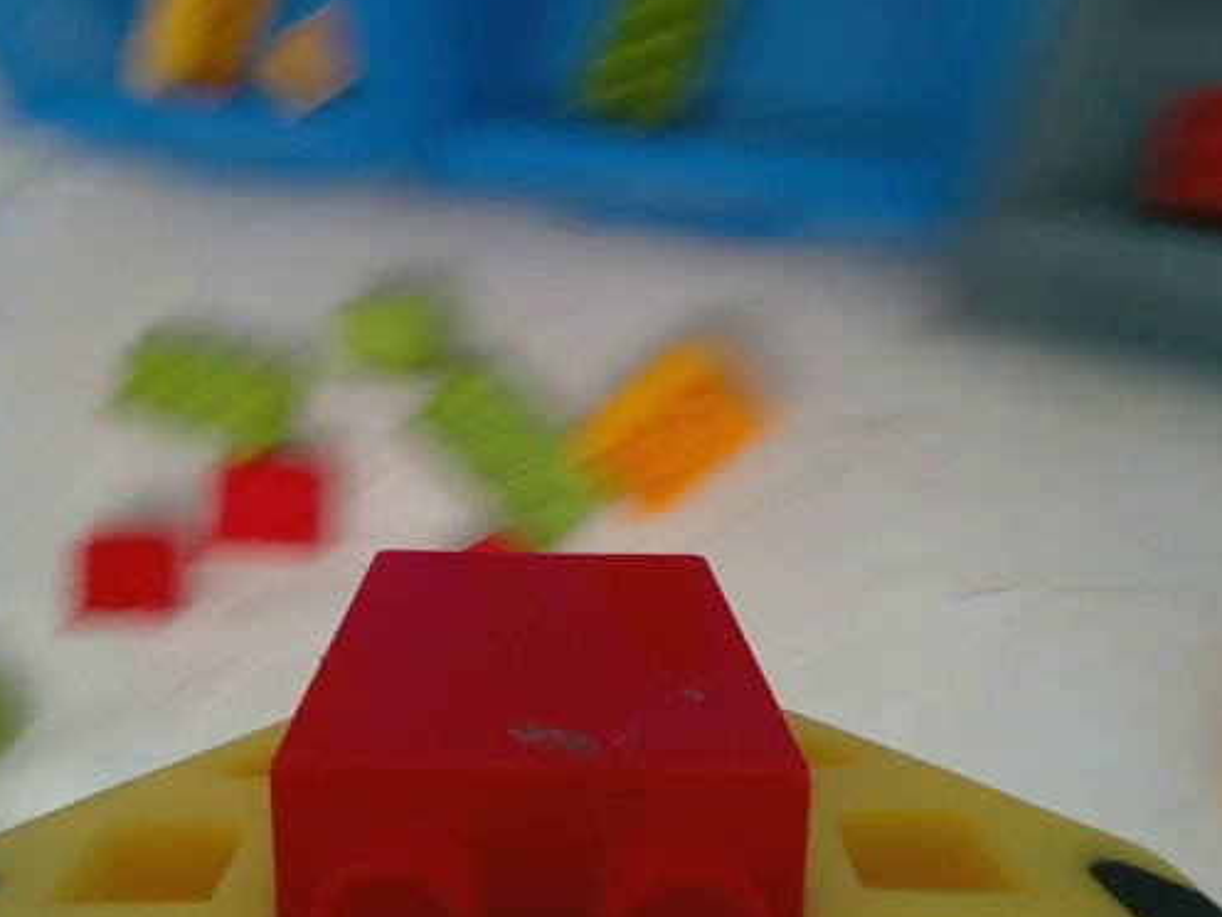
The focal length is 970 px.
If a function returns true when its first argument is farther from the camera, does `check(the orange lego near (688, 412), the red two-by-two brick near (540, 777))` return true? Return JSON.
=> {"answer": "yes"}
If a portrait-mode effect kept the foreground crisp and blurred the background, which of the red two-by-two brick near (540, 777) or the orange lego near (688, 412) would end up blurrier? Return JSON.
=> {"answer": "the orange lego"}
